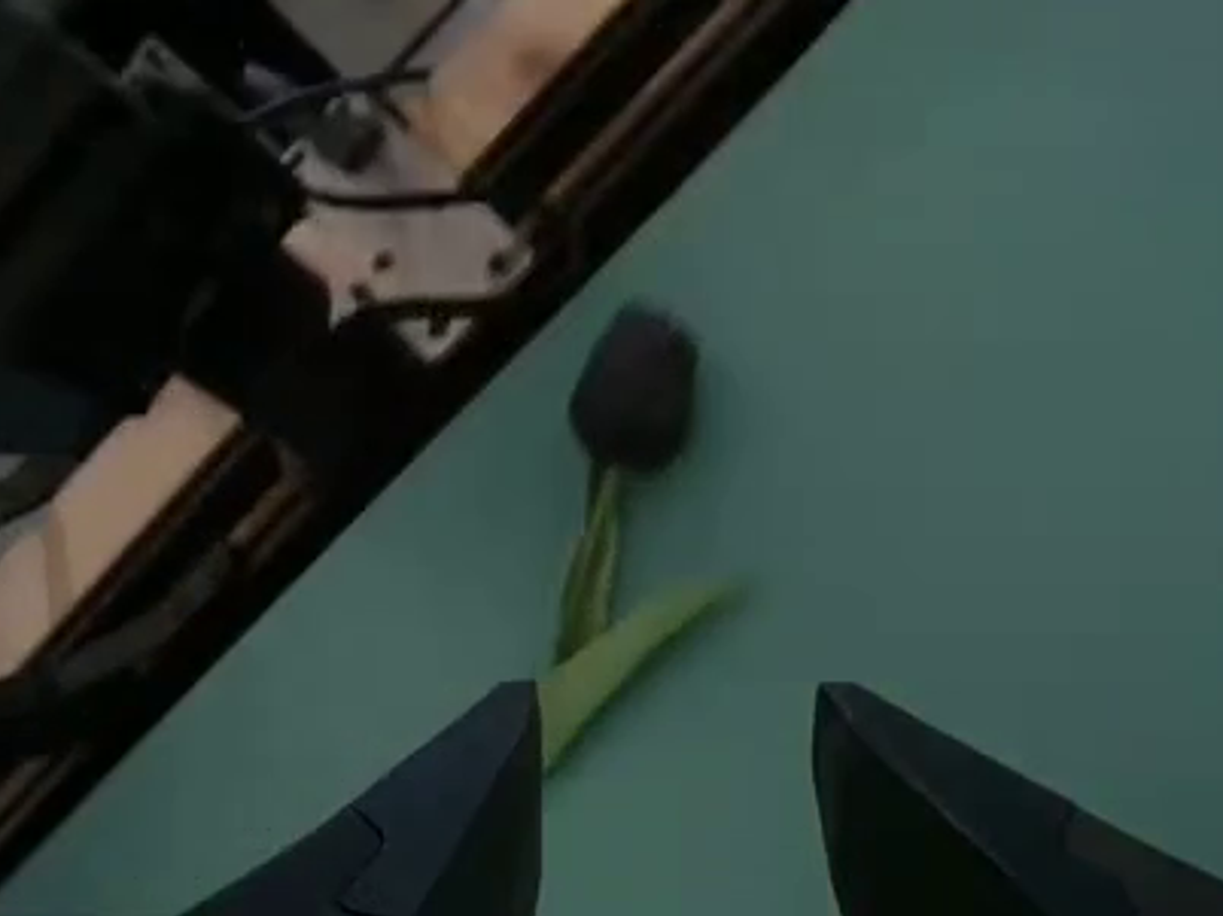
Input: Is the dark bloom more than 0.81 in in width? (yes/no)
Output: yes
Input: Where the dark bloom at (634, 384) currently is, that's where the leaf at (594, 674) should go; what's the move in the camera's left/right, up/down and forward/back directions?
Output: 0.4 in right, 3.1 in up, 0.6 in forward
